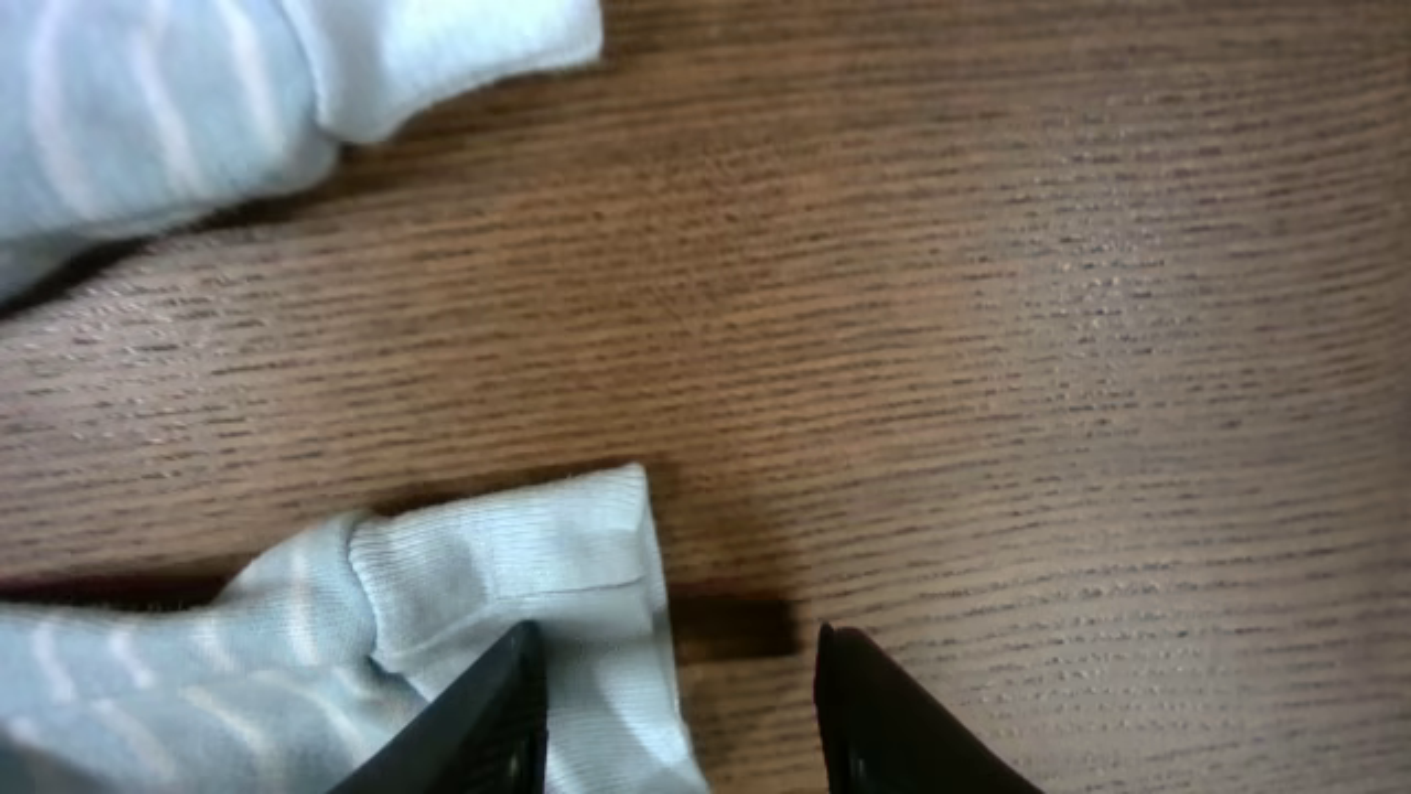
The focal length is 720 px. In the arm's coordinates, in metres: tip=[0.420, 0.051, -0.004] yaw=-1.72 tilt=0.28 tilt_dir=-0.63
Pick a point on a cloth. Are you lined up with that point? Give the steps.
Cloth: at (248, 693)
Spot straight below the gripper: (691, 630)
Gap right in the picture ≈ -0.056 m
Gap up in the picture ≈ -0.002 m
Picture right, in the arm's axes = (cos(yaw), sin(yaw)) = (cos(-1.72), sin(-1.72)) = (-0.149, -0.989)
Picture up, in the arm's axes = (-sin(yaw), cos(yaw)) = (0.989, -0.149)
Move = gap right · picture right + gap up · picture up = -0.056 · (-0.149, -0.989) + (-0.002) · (0.989, -0.149) = (0.006, 0.056) m
Target = tip + move = (0.420, 0.051) + (0.006, 0.056) = (0.426, 0.107) m
Length of the move = √(0.006² + 0.056²) = 0.056 m
Lined up (within 0.02 m)? 0.056 ≥ 0.02, so no
